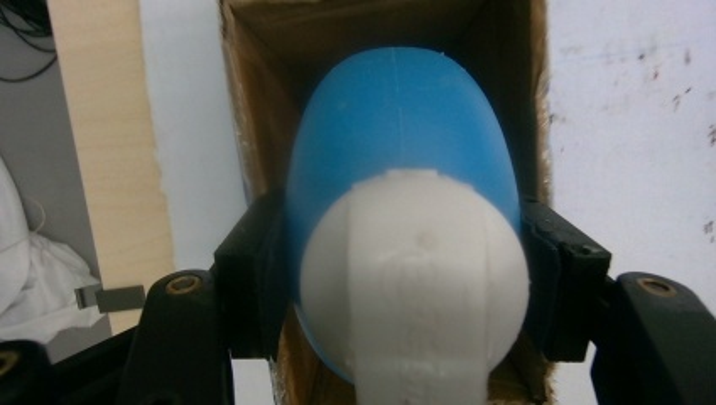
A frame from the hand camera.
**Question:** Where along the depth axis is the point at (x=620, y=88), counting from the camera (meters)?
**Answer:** 0.26

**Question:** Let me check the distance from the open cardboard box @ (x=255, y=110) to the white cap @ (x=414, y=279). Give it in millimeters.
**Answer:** 89

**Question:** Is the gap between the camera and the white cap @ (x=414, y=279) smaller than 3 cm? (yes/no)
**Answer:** No

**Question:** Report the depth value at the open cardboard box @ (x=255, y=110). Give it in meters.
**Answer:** 0.12

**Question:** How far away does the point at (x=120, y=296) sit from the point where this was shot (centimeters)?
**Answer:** 31

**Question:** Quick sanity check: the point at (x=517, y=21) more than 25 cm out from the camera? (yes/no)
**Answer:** No

